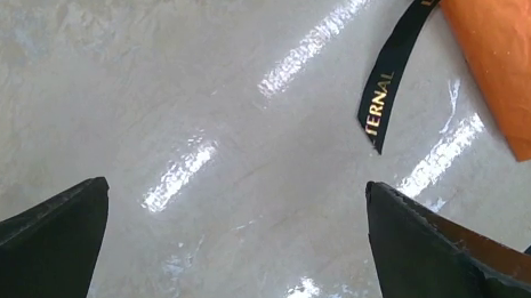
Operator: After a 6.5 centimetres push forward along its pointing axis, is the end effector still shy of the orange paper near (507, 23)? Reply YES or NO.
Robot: YES.
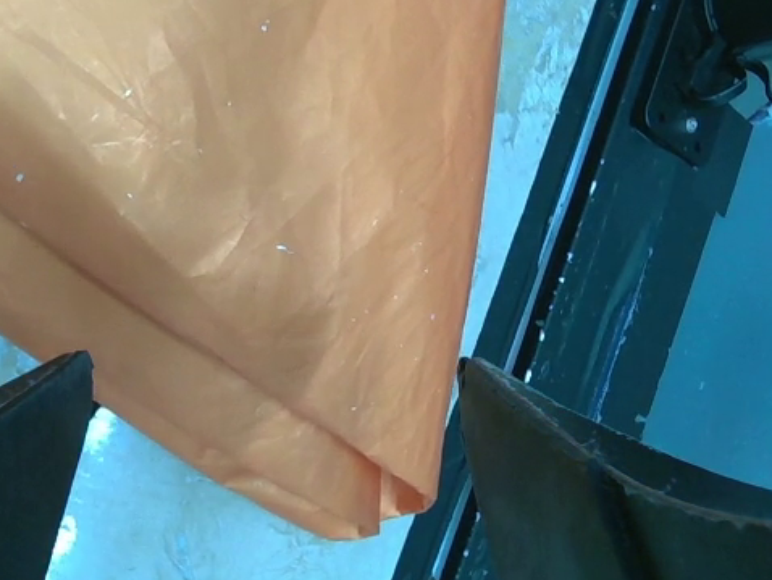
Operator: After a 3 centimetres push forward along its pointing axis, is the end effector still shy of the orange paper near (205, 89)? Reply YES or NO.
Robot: YES.
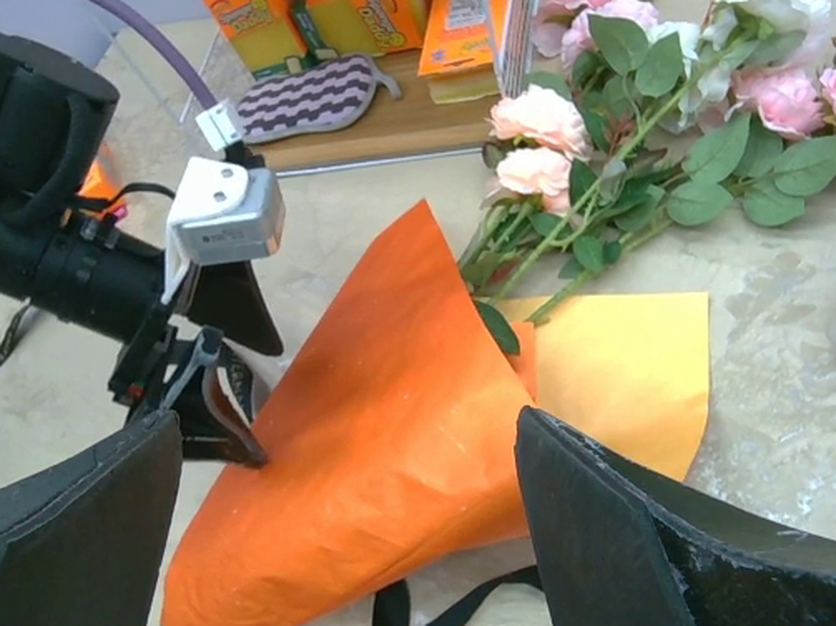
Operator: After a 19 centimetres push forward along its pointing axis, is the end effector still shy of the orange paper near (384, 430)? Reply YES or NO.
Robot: NO.
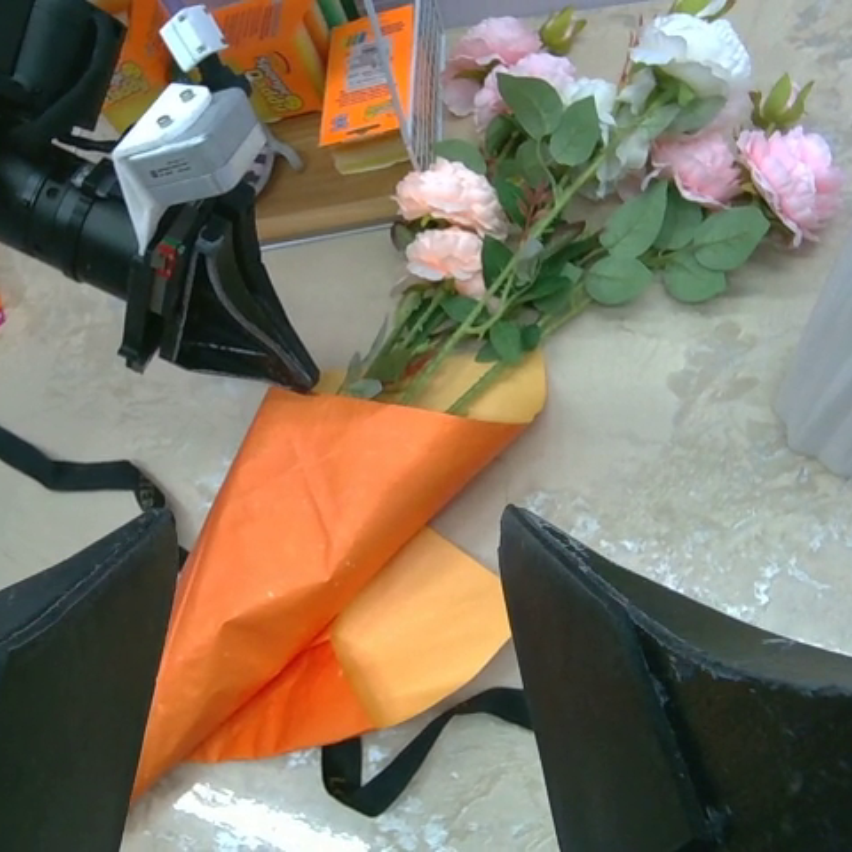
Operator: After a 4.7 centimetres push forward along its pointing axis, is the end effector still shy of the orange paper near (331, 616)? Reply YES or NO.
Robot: YES.
